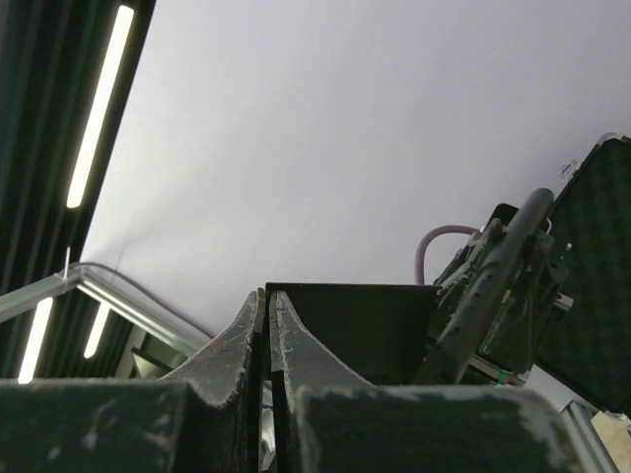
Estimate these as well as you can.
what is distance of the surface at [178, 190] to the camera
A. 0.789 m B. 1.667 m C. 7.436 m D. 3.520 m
A
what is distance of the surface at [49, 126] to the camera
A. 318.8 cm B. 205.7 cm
B
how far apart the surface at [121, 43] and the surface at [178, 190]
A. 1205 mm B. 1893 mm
B
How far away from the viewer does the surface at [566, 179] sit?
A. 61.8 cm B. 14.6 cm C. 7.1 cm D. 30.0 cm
A
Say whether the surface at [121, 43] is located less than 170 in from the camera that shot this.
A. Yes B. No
A
